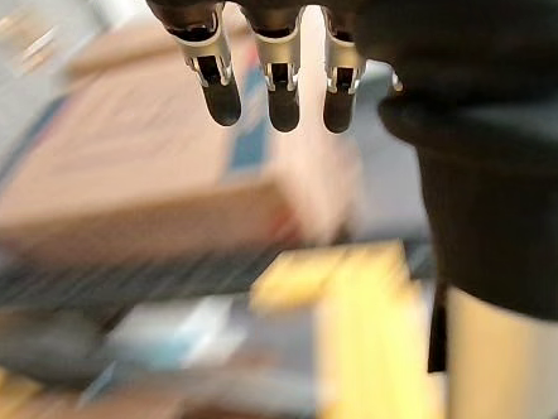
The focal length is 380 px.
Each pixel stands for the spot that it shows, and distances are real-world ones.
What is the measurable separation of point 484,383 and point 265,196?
39.5 centimetres

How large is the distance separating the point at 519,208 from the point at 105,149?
1.987 feet

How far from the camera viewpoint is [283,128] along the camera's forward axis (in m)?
0.167

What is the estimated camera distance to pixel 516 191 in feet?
0.200

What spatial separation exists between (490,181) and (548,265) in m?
0.019

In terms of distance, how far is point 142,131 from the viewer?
0.594 meters

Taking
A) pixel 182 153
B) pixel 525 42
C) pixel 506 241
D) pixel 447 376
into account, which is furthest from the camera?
pixel 182 153

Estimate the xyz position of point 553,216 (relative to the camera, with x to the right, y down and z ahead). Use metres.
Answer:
(0.046, 0.001, 0.060)

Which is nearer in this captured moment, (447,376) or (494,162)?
(494,162)

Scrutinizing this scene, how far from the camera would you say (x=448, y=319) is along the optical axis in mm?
96

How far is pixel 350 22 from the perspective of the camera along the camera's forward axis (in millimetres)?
79

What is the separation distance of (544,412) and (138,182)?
49.8 cm

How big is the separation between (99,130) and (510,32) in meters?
0.670

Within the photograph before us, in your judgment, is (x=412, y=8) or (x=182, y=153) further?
(x=182, y=153)

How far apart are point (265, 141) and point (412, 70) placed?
0.452 m

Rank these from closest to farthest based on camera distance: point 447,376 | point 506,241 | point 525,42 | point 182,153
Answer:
point 525,42 < point 506,241 < point 447,376 < point 182,153

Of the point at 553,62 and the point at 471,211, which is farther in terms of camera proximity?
the point at 471,211

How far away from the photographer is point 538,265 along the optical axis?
66 millimetres

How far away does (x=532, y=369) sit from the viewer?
0.267 feet

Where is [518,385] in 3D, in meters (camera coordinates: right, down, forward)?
(0.055, 0.040, 0.085)

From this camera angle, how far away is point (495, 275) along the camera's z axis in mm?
72

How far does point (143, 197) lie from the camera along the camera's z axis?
0.492m

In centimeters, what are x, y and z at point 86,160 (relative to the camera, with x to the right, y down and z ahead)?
(-27.8, -7.2, 57.6)
